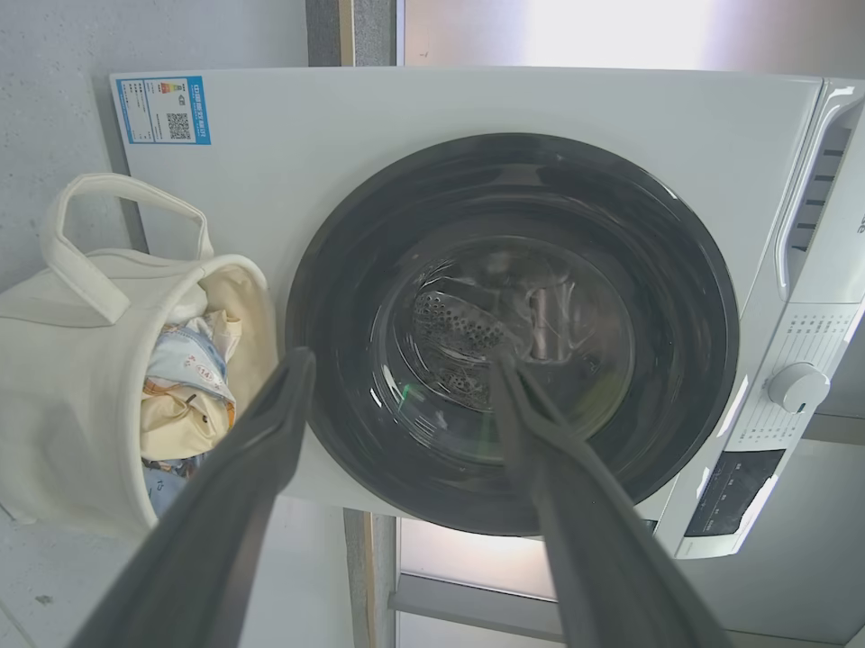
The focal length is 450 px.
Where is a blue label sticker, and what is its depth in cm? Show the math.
Position in the image: (161, 102)
Opposite edges: (162, 77), (164, 143)
Size in the image = √((164 - 162)² + (143 - 77)²) = 66 px
Physical size ≈ 6.7 cm
Depth = focal length · physical size / size in the image = 450 · 6.7 / 66 = 45.7 cm
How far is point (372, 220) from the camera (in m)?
0.452
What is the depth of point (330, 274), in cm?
48.1
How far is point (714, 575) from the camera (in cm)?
164.9
